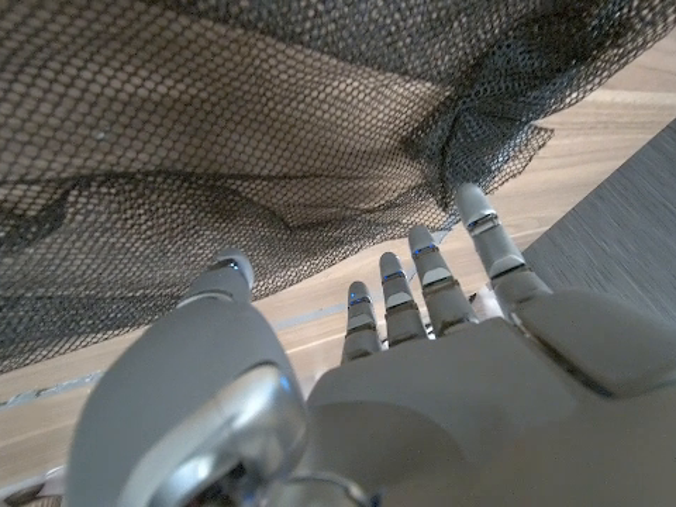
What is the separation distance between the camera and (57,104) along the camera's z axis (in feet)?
0.355

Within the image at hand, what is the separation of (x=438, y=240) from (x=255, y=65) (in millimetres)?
245

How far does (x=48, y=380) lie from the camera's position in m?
0.246

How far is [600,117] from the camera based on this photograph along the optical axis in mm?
249

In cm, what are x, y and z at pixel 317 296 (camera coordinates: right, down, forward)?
(-2.0, 4.0, 31.7)

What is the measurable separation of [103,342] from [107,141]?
0.173 meters

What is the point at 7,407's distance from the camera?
252 mm

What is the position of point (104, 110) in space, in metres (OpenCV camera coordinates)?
(-0.084, -0.047, 0.115)

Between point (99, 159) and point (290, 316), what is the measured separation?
0.746 feet

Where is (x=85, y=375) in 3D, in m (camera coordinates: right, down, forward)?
(-0.211, 0.094, 0.260)

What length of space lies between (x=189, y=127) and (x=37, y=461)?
18.86 inches

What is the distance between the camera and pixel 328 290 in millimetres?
316

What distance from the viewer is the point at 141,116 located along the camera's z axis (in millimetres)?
120

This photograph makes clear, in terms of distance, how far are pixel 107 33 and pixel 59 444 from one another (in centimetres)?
44.8

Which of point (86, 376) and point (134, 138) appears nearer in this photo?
point (134, 138)

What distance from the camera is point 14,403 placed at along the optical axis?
0.823 feet

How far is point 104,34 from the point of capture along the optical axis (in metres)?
0.099

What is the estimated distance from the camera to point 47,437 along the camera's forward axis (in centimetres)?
33.2
